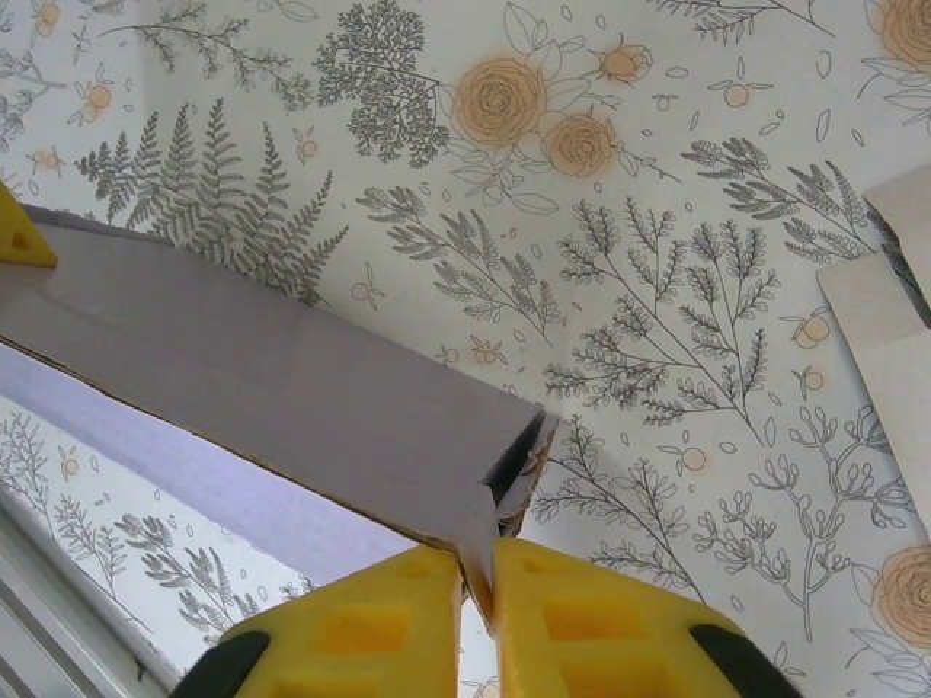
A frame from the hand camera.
If x were measured rightward from the left edge, which of the paper box near x=880, y=316 and the image centre would have the higher x, the centre or the object? Return JSON.
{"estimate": "the object"}
Moving the paper box near x=880, y=316 the greatest distance sideways to touch a side border, which border, left or right, would it touch? Return JSON.
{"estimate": "left"}
